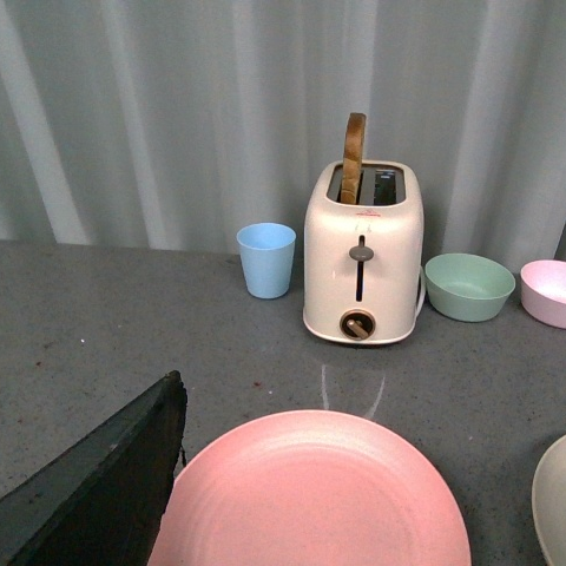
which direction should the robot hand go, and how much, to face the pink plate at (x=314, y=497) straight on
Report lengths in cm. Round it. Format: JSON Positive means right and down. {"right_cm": -3, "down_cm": 27}
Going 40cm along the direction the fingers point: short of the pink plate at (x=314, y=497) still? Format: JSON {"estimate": false}
